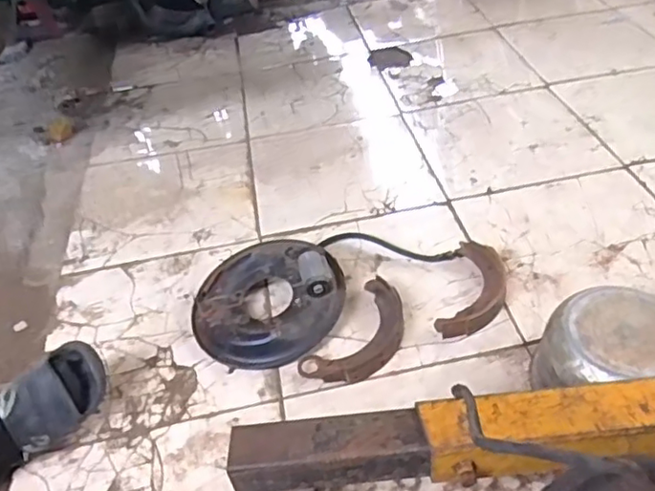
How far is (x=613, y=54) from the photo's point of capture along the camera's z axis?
166.9cm

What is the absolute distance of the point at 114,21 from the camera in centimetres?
209.8

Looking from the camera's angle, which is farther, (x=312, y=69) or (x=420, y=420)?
(x=312, y=69)

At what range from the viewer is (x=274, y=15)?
2.20 metres

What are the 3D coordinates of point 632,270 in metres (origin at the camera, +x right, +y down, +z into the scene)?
(0.550, 0.046, 1.086)

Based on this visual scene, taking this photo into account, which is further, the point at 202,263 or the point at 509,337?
the point at 202,263

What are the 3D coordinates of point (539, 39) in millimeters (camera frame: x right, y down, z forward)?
(623, -605, 1784)

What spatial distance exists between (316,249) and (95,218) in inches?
22.09

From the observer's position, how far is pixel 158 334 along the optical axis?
110.2cm

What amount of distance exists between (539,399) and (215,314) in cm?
57.6

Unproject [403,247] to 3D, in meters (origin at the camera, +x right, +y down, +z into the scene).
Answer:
(0.149, 0.005, 1.194)

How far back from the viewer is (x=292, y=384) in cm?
99.2

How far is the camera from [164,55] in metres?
1.98

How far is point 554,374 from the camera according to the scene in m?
0.85

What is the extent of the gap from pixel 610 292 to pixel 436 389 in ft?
0.98

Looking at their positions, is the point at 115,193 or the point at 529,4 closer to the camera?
the point at 115,193

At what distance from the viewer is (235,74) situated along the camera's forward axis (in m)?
1.82

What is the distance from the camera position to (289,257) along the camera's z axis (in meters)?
1.14

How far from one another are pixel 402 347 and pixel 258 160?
66.3 cm

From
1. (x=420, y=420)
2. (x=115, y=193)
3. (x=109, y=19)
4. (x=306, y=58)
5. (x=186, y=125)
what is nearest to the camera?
(x=420, y=420)

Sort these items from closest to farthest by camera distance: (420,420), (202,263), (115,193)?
1. (420,420)
2. (202,263)
3. (115,193)

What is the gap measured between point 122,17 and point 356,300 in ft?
4.95

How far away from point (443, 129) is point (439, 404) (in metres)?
0.92
